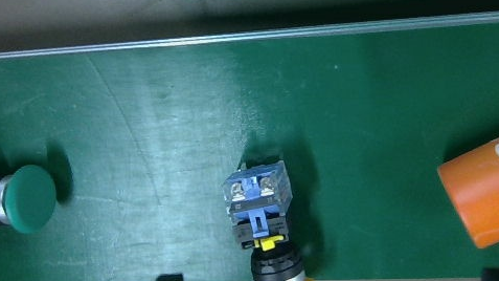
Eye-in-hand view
Width across the green button at pixel x=30, y=195, please. 29 mm
For this image, determine the depth of the green button at pixel x=30, y=195. 274 mm
